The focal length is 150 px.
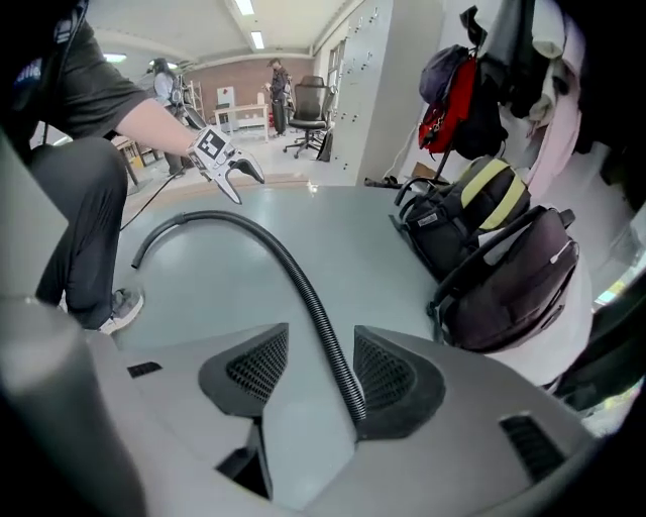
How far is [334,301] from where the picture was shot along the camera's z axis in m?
0.391

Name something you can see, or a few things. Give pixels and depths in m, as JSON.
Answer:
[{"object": "hose", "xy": [318, 313], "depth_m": 0.346}]

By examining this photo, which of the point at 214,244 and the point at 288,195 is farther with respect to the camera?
the point at 288,195

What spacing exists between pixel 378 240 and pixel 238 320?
1.714 feet

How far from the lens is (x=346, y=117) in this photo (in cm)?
118.4

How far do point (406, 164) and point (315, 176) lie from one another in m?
0.945

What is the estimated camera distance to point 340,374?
0.267 m

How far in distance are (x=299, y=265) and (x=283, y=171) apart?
164.1 centimetres

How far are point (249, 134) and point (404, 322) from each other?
189.15 inches

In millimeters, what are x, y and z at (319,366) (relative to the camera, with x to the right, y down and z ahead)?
(0, 247, 288)

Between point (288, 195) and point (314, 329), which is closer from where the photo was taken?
point (314, 329)

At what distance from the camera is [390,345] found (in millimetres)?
73

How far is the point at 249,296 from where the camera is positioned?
37.2cm

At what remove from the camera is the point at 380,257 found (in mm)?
502

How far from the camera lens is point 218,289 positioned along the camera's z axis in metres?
0.370

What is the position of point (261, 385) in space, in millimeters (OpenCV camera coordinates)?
(-38, 89, 79)

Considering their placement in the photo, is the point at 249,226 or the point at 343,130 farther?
the point at 343,130

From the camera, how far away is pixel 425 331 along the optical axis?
0.345 m
